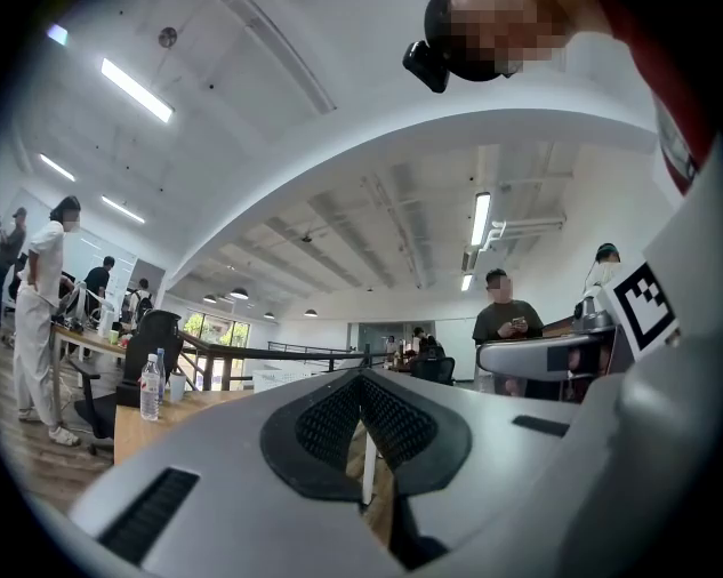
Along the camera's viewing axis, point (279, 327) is 727 centimeters out.
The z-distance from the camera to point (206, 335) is 538 centimeters.
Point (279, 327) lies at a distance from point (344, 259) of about 457 centimeters.
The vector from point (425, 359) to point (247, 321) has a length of 727 centimeters.
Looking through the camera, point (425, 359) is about 179 centimeters away.
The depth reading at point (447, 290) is 585 centimeters.
